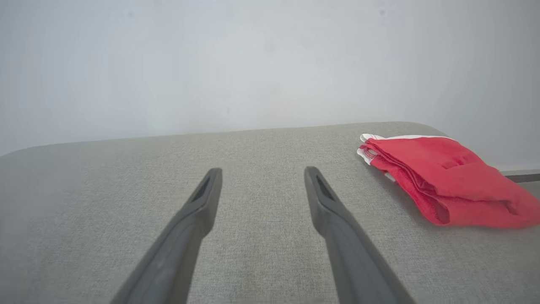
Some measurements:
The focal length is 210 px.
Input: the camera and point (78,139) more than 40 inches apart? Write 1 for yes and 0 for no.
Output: 0
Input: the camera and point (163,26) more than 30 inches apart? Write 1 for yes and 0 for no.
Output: 0
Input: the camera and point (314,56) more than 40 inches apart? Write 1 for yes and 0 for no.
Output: 0
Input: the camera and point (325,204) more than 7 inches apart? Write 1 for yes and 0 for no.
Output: 0
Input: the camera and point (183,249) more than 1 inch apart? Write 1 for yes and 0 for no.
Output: 1
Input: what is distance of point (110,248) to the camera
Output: 21.8 centimeters
